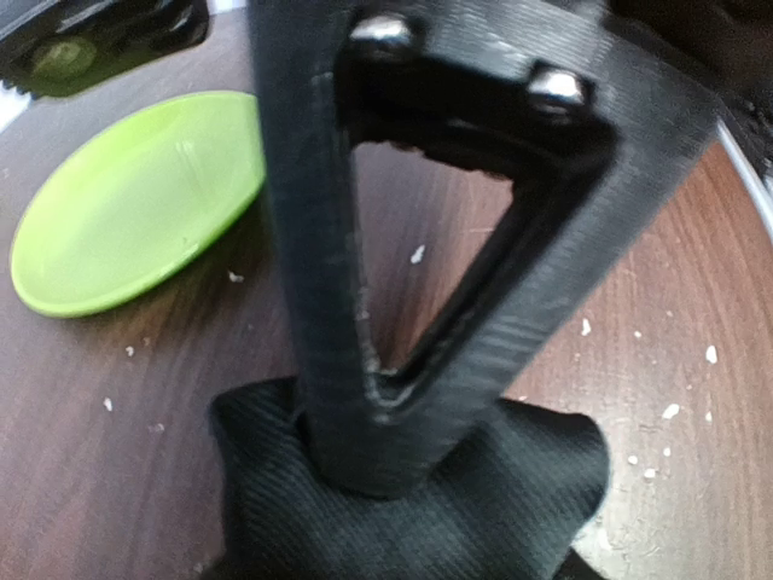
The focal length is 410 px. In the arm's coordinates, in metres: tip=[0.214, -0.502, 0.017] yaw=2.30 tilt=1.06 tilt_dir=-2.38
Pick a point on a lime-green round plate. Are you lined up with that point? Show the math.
Lime-green round plate: pixel (138, 202)
Spot straight below the gripper: (401, 513)
Gap right in the picture ≈ -0.131 m
Gap up in the picture ≈ 0.126 m
Picture right, in the arm's axes = (cos(yaw), sin(yaw)) = (cos(2.30), sin(2.30)) = (-0.666, 0.746)
Picture up, in the arm's axes = (-sin(yaw), cos(yaw)) = (-0.746, -0.666)
Move = gap right * picture right + gap up * picture up = -0.131 * (-0.666, 0.746) + 0.126 * (-0.746, -0.666) = (-0.007, -0.182) m
Goal = tip + move = (0.214, -0.502) + (-0.007, -0.182) = (0.207, -0.684) m
Distance to move = sqrt((-0.007)^2 + (-0.182)^2) = 0.182 m
Lined up (within 0.02 m)? 0.182 >= 0.02, so no
